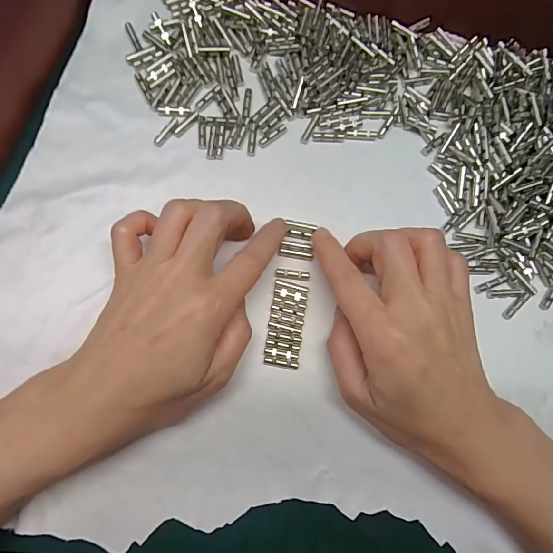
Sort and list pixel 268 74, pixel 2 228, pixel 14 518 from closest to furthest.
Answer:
pixel 14 518
pixel 2 228
pixel 268 74

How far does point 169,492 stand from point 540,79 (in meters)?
0.351

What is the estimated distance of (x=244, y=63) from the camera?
0.259m

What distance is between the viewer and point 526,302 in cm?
24.0

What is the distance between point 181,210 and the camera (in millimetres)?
189

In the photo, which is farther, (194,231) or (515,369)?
(515,369)

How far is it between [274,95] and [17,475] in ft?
0.816

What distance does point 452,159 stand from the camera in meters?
0.257

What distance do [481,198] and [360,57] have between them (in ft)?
0.395

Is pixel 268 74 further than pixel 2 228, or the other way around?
pixel 268 74

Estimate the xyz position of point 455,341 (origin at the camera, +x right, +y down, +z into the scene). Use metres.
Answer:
(0.089, 0.033, 0.189)

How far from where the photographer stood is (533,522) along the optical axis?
6.77 inches

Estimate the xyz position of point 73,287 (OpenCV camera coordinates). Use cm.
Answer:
(-11.7, 0.7, 21.7)

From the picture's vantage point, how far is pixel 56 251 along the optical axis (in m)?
0.221

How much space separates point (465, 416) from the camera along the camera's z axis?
181mm

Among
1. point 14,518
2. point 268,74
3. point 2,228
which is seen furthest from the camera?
point 268,74

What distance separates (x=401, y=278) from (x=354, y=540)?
14.6 cm

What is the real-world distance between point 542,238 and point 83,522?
31.4 centimetres

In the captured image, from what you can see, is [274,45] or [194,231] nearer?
[194,231]

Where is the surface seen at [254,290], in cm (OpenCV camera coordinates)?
(-1.3, 0.9, 22.8)

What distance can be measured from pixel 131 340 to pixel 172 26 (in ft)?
0.679

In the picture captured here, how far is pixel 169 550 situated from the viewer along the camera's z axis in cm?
19.0

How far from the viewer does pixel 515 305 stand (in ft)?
0.784
